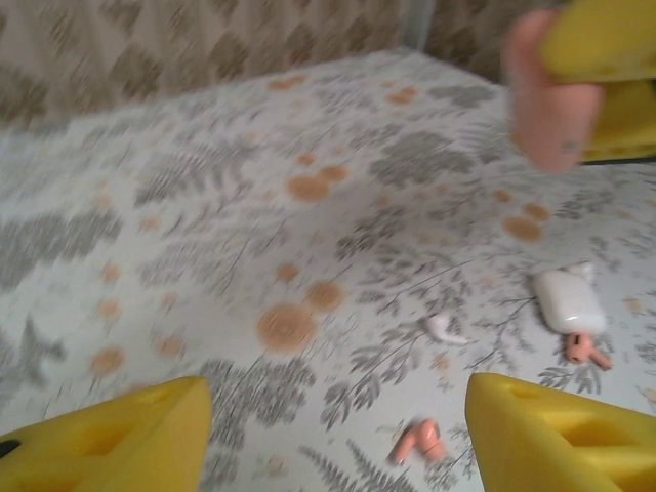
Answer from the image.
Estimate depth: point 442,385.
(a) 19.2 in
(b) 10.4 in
b
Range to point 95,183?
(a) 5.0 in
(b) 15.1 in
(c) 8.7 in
b
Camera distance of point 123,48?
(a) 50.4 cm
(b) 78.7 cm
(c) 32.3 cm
a
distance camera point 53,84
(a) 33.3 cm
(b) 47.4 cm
b
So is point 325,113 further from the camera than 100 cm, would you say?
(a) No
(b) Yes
a
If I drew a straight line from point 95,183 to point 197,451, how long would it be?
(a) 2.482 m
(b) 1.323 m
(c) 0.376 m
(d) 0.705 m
c
